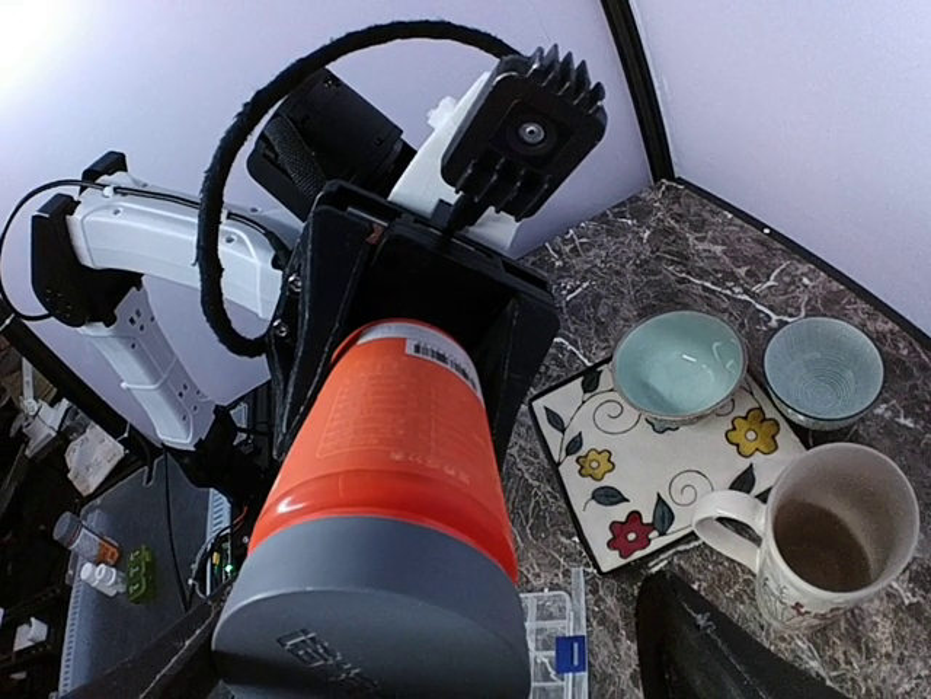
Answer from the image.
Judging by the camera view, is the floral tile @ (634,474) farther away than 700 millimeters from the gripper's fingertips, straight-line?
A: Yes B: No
B
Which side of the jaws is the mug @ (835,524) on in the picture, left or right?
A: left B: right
B
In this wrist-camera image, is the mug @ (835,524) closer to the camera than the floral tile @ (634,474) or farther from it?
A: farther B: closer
B
